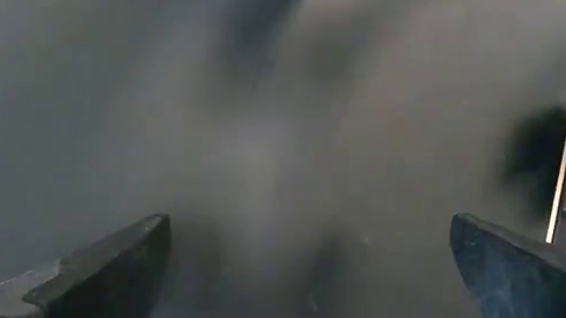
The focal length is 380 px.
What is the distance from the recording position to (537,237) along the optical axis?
0.550 ft

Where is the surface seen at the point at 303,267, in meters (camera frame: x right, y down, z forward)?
(0.008, 0.041, 0.140)

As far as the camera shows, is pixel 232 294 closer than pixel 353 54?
Yes

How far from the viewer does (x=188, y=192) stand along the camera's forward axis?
134 mm

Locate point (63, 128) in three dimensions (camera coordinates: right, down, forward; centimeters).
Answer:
(-7.6, -1.0, 12.8)

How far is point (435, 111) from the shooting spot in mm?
168

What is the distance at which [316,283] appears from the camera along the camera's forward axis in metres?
0.14

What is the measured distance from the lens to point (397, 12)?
0.17 meters

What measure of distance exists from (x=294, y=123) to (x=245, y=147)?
0.02m

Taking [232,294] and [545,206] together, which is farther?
[545,206]

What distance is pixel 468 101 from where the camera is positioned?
17.3 cm

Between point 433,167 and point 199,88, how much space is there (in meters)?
0.10

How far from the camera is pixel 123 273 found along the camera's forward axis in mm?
79

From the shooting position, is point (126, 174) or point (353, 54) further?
point (353, 54)

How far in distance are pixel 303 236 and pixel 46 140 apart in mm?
97

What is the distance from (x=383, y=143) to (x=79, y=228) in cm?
11.9

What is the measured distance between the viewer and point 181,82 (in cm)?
14.1

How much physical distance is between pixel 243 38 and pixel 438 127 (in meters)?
0.09

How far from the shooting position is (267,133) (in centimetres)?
14.6

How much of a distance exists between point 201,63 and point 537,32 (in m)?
0.17

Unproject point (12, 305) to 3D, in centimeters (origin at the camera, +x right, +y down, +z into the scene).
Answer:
(-4.1, 2.2, 5.6)
